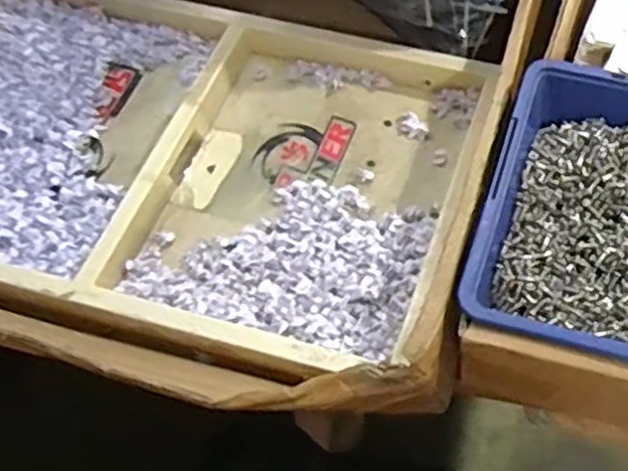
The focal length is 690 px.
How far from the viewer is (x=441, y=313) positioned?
0.29m

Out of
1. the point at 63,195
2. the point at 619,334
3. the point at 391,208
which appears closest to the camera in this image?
the point at 619,334

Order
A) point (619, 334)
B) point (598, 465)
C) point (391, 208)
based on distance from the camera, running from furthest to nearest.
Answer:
point (598, 465) > point (391, 208) > point (619, 334)

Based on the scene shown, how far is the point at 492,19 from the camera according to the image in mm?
383

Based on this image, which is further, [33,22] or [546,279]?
[33,22]

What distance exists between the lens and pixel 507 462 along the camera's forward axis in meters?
1.02

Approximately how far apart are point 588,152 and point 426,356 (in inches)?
5.20

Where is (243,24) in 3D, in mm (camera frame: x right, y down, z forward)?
(-38, -125, 429)

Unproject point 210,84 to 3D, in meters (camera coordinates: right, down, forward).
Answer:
(-0.055, -0.085, 0.412)

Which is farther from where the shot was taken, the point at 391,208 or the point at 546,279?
the point at 391,208

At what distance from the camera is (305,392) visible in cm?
30.3

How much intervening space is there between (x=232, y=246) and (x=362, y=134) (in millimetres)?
98

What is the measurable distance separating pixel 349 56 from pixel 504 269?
0.18m

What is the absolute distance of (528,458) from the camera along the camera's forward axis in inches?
39.46

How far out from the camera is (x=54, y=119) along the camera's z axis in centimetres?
42.5

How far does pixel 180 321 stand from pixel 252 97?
0.15 meters

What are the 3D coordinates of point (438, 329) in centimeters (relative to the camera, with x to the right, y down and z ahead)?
(5.3, 4.0, 28.6)

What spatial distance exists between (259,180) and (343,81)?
8.1cm

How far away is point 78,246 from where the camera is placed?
389 millimetres

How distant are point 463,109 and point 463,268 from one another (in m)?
0.14

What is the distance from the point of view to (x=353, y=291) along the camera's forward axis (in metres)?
0.34

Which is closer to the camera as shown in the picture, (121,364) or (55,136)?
(121,364)

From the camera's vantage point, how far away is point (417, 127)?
391 millimetres
